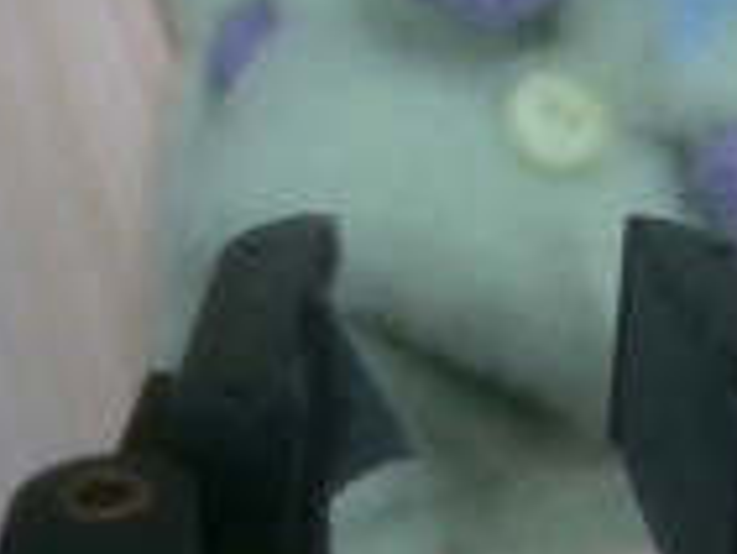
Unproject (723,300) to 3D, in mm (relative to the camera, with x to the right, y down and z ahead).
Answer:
(27, 2, 85)

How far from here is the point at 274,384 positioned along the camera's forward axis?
72 mm

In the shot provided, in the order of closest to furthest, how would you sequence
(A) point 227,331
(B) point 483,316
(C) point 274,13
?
(A) point 227,331, (B) point 483,316, (C) point 274,13

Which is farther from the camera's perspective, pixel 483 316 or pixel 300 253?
pixel 483 316

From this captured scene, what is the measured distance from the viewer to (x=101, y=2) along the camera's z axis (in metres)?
0.170

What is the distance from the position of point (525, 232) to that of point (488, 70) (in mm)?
22

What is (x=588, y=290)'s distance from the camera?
0.420 feet

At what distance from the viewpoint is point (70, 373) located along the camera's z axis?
0.161m

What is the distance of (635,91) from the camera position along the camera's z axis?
0.471 ft

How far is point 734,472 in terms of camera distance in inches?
2.97

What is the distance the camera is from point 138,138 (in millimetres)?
166

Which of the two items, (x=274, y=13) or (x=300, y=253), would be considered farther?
(x=274, y=13)

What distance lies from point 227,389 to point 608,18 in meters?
0.089

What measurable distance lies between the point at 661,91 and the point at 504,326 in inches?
1.59

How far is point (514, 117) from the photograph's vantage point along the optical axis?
0.140m

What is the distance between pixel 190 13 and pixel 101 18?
0.017 meters

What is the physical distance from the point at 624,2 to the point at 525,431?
0.057 m

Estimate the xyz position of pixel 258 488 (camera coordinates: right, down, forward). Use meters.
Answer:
(-0.007, 0.013, 0.071)

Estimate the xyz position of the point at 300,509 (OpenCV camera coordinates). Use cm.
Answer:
(-0.4, 1.5, 7.3)

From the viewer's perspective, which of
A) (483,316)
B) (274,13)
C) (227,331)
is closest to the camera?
(227,331)

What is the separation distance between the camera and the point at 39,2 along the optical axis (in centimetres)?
17.0
